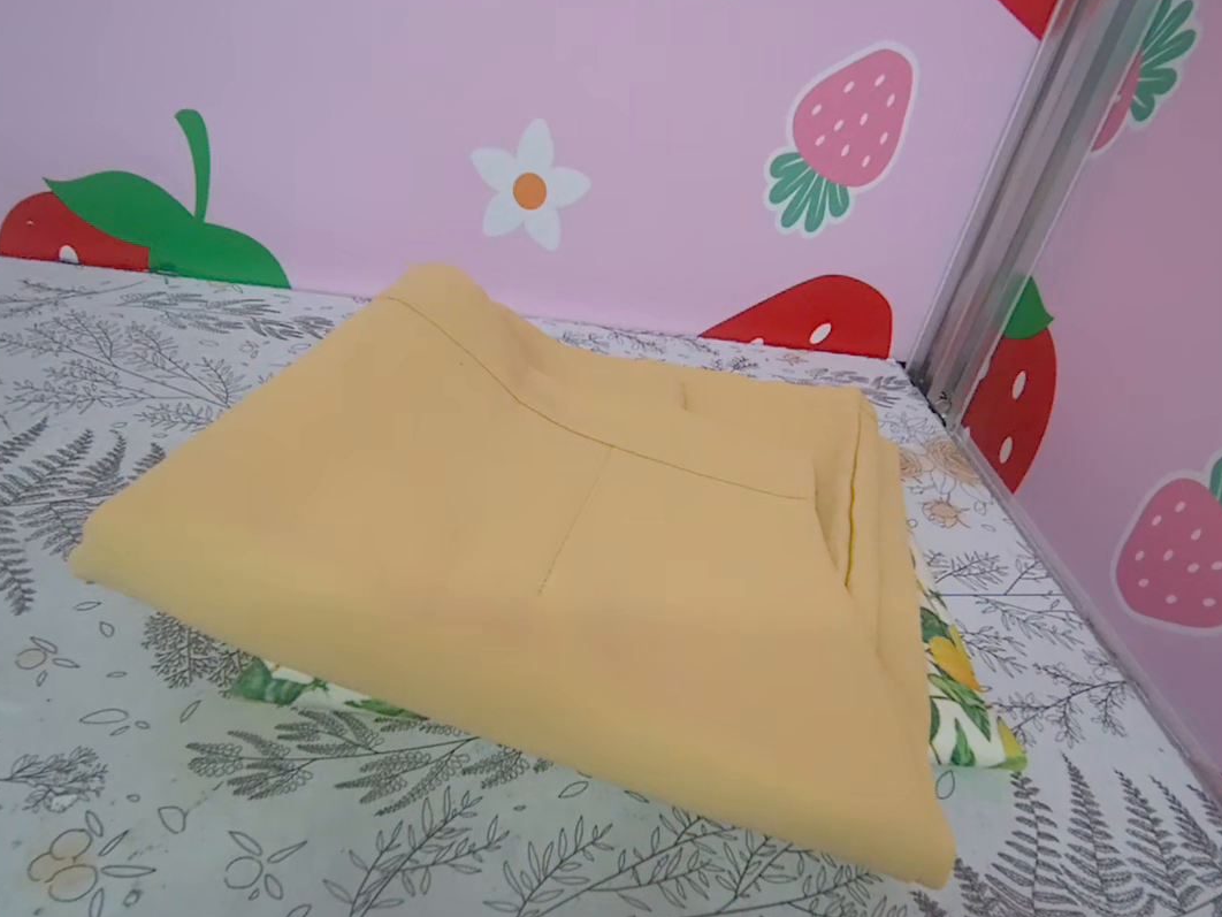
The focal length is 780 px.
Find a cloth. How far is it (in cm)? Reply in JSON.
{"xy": [587, 553], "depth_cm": 23.9}
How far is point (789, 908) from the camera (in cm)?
21.1
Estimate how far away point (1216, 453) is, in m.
0.344
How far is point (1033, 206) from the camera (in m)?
0.435
